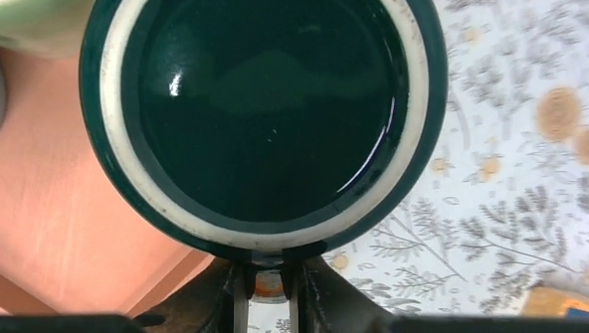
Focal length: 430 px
How far does the spot at pixel (x=222, y=236) lie from the point of view of this shot?
A. 0.216 meters
B. 1.045 meters
C. 0.098 meters
D. 0.475 meters
C
Tell me how far it is between the spot at pixel (x=535, y=297) and the spot at pixel (x=199, y=232).
A. 0.192 meters
B. 0.330 meters
B
For the log: distance between the spot at pixel (x=482, y=114) and the spot at pixel (x=470, y=90)?
A. 0.020 meters
B. 0.035 meters
A
Please tell me the depth of the spot at pixel (x=199, y=232) as seen from the camera.
A. 0.097 meters
B. 0.026 meters
C. 0.051 meters
A
